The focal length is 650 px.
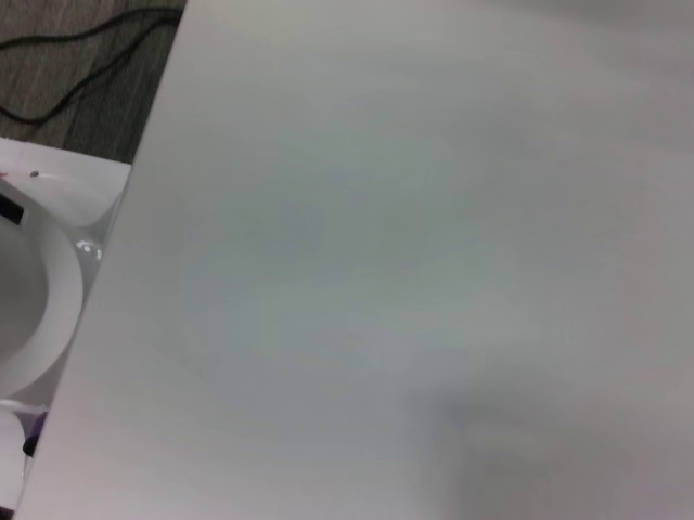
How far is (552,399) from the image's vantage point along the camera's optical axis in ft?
0.674

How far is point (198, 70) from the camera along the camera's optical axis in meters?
0.238

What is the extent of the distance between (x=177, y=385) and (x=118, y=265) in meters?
0.045

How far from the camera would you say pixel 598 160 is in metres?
0.225

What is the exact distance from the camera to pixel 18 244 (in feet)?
1.986

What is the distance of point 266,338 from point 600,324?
0.352 ft

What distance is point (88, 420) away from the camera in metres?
0.209

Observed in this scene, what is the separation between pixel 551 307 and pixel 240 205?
0.357 feet

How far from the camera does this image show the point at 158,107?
235 mm

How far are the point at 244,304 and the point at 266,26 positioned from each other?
0.104m

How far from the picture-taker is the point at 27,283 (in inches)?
24.40

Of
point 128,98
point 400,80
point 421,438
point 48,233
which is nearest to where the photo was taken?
point 421,438

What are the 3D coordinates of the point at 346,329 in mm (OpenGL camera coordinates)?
(-3, -22, -213)

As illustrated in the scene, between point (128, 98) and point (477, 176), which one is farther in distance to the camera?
point (128, 98)

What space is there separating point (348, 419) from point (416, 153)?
9.3 cm

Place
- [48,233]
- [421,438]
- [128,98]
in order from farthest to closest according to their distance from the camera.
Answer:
[128,98], [48,233], [421,438]

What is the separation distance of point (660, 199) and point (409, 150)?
3.36 inches

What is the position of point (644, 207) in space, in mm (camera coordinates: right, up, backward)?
(97, 18, -221)

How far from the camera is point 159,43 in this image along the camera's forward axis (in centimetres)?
109.4

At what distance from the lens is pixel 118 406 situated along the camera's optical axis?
209 millimetres

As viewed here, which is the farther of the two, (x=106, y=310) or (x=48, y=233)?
(x=48, y=233)

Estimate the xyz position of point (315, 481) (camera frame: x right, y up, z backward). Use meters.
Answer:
(-0.012, -0.067, -0.202)
